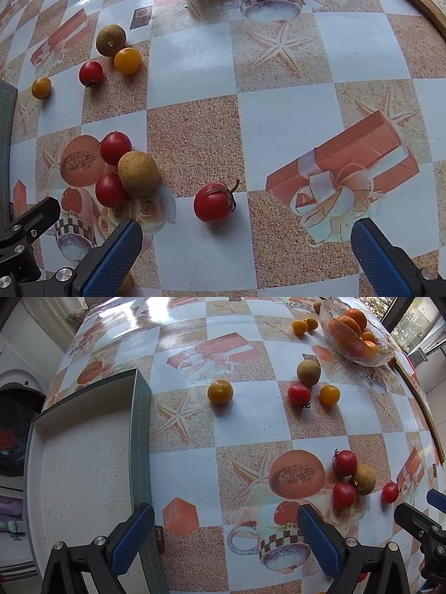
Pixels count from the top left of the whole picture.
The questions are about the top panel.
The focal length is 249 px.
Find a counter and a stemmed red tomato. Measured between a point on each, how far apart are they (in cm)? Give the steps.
Counter: pixel (283, 124), depth ≈ 15.7 cm
Stemmed red tomato: pixel (212, 202), depth ≈ 13.2 cm
Gap in the image plane ≈ 6.1 cm
Depth gap = 15.7 - 13.2 = 2.5 cm
Straight-line distance = √(gap in the image plane² + depth gap²) = √(6.1² + 2.5²) = 6.6 cm
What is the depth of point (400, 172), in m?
0.14
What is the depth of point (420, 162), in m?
0.14
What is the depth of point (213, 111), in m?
0.16
